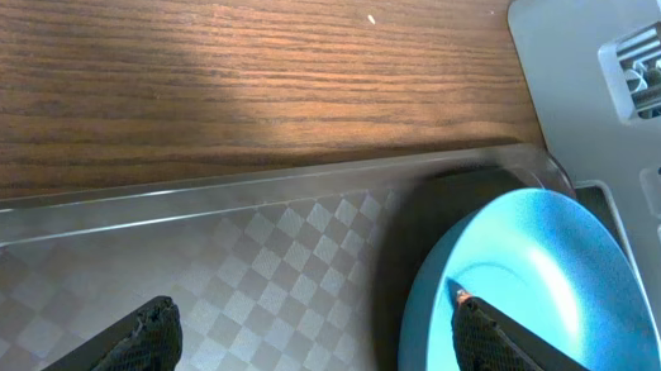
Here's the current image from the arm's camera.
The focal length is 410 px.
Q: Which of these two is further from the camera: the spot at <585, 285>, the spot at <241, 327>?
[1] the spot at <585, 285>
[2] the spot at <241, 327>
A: [1] the spot at <585, 285>
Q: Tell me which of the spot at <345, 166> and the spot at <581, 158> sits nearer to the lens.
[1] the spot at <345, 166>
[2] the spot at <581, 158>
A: [1] the spot at <345, 166>
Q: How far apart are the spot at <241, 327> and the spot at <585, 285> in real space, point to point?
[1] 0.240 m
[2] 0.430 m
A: [1] 0.240 m
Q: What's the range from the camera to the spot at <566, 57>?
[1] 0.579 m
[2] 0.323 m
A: [2] 0.323 m
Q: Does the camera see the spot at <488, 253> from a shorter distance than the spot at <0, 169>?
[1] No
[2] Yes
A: [1] No
